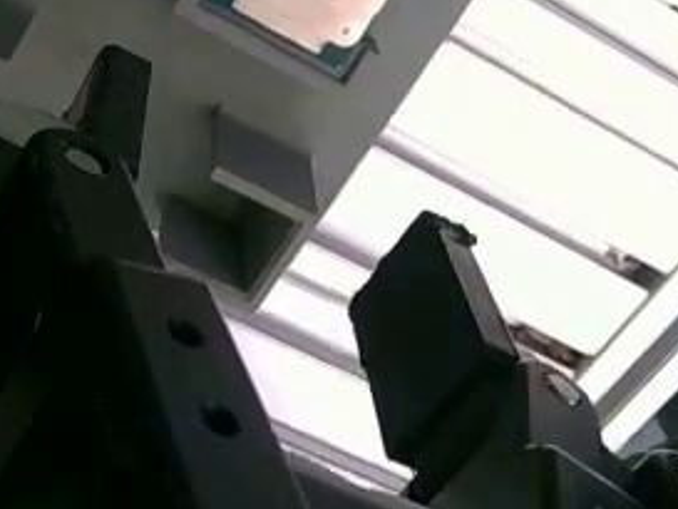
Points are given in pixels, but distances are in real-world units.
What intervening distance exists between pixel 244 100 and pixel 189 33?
0.03 metres

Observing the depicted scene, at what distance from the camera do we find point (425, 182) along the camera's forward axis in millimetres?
322

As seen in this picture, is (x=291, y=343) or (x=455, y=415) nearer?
(x=455, y=415)

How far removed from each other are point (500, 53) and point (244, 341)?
0.423 ft

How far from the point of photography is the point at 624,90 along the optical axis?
1.027ft

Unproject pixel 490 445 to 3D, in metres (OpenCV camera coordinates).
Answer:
(0.017, 0.022, 0.118)

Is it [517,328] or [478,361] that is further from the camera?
[517,328]

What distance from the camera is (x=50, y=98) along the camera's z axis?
28.6cm

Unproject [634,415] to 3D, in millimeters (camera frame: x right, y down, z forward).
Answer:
(107, 59, 378)

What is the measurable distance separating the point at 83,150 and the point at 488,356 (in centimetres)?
5.7

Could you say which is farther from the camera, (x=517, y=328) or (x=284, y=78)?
(x=517, y=328)

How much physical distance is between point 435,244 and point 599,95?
0.18 metres

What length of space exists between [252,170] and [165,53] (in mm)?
45

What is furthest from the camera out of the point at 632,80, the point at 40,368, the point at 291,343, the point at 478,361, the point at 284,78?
the point at 291,343

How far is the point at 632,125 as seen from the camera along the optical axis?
12.60 inches

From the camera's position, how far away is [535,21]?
0.30 m

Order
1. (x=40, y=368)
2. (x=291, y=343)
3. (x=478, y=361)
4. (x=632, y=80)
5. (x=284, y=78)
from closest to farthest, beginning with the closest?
(x=40, y=368), (x=478, y=361), (x=284, y=78), (x=632, y=80), (x=291, y=343)

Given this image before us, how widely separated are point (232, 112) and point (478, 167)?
0.08 meters

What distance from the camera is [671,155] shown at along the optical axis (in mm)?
327

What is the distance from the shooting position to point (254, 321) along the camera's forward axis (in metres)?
0.34

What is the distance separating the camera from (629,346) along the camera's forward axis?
14.28 inches

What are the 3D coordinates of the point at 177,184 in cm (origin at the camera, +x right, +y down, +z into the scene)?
(-5.1, -2.2, 30.5)

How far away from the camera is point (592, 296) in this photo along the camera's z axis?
0.35 m
